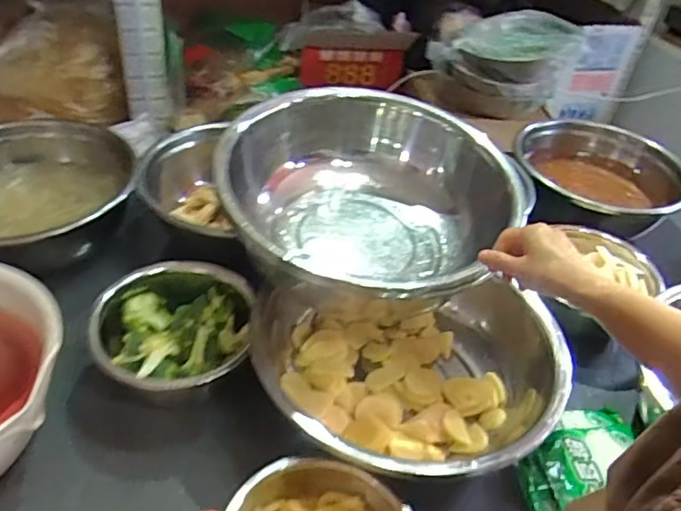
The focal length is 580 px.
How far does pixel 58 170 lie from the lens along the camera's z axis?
3.302ft

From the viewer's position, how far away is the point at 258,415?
734 mm

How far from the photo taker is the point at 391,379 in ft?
2.592

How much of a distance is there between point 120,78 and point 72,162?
0.603 m

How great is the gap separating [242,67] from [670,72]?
1.141 metres

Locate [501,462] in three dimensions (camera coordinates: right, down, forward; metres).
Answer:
(0.164, 0.212, 0.590)

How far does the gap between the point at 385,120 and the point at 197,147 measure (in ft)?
1.224

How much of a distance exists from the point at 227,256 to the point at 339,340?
1.062ft

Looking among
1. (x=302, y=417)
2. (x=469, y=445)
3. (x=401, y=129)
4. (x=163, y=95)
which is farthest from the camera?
(x=163, y=95)

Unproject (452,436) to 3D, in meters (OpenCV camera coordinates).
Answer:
(0.143, 0.230, 0.733)

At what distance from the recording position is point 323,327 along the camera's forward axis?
0.838 metres

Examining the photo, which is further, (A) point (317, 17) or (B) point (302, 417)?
(A) point (317, 17)

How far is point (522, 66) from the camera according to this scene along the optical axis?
4.096 feet

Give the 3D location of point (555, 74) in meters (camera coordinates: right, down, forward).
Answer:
(0.470, -0.396, 1.263)

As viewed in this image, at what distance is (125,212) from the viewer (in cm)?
95.4

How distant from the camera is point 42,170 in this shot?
99.9 cm

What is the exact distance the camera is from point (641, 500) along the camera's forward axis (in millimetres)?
315

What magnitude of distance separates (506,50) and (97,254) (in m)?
0.946

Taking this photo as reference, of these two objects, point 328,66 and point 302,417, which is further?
point 328,66

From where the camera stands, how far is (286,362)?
0.816m

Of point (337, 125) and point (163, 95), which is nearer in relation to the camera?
point (337, 125)

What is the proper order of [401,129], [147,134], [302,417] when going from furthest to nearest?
[147,134], [401,129], [302,417]

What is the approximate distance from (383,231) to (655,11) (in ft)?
4.069
